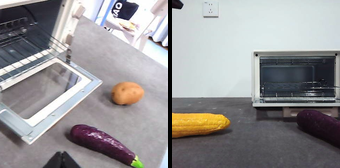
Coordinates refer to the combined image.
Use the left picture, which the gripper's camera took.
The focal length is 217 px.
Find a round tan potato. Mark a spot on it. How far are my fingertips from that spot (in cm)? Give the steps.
Where the fingertips would meet: at (63, 167), depth ≈ 12.3 cm
Round tan potato: at (127, 93), depth ≈ 57.2 cm
Ahead = object depth − fingertip depth = 57.2 − 12.3 = 44.9 cm
Right of the fingertips ≈ 17.3 cm
Down from the fingertips ≈ -8.6 cm
Distance = √(ahead² + right² + down²) = √(44.9² + 17.3² + (-8.6)²) = 48.9 cm
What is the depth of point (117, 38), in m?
0.908
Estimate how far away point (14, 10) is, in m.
0.604
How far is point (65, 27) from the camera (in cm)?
56.2
